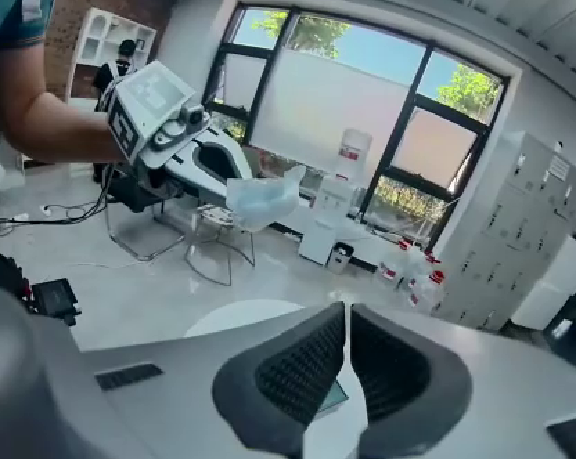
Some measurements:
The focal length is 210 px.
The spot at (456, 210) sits 6ft from the camera.
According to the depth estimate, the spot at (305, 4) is 6ft from the camera.
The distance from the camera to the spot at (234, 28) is 8ft.
